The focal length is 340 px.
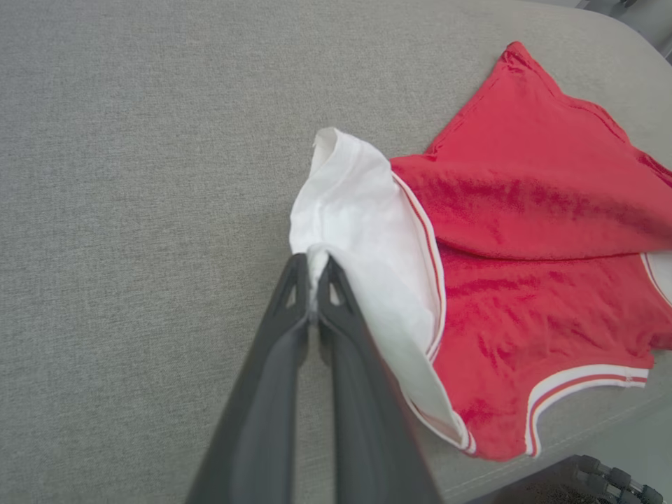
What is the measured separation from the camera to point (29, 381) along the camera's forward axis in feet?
0.522

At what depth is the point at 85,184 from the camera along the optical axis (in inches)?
7.75

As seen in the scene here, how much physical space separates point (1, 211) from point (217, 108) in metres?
0.153

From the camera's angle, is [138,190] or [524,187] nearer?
[138,190]

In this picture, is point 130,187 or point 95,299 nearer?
point 95,299

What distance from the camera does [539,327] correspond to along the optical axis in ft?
0.833

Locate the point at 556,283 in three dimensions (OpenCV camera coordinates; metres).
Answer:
(0.164, 0.023, 0.272)

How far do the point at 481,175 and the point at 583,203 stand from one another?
0.290 ft

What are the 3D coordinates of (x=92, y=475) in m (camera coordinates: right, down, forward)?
(-0.123, 0.114, 0.159)

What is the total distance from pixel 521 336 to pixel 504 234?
0.240ft

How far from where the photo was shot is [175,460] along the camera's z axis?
173 mm

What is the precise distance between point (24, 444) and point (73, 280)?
86 millimetres

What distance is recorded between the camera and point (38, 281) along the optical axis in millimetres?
173

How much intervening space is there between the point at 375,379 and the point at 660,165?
0.430m

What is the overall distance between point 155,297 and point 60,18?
10.06 inches

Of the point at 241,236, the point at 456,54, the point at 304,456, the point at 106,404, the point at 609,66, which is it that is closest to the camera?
the point at 106,404

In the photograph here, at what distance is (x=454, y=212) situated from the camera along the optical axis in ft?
0.839

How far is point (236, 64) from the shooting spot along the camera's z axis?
26.6 cm

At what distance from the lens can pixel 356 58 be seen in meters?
0.308

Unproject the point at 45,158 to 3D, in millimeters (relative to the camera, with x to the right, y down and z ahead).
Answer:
(-186, -60, 196)

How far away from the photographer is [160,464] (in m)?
0.170

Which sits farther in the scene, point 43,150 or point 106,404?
point 43,150

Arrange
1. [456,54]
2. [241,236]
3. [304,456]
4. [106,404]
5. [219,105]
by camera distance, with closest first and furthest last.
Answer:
[106,404] → [304,456] → [241,236] → [219,105] → [456,54]
